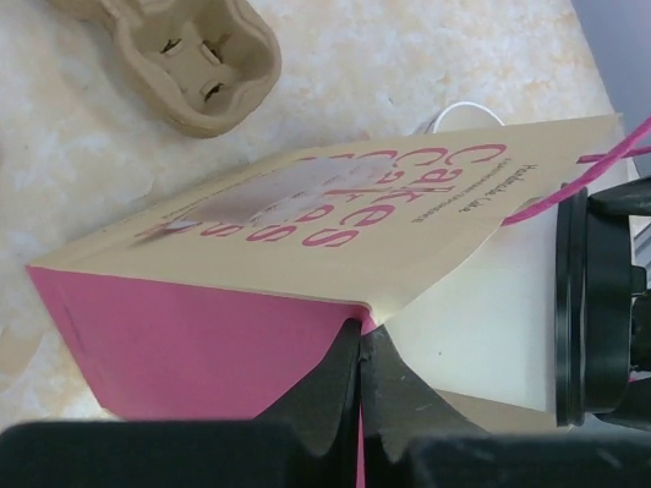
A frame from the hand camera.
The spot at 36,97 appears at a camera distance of 40 centimeters.
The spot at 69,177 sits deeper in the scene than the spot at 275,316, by 24 centimeters.
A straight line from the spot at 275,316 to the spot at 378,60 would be 45 centimeters long.
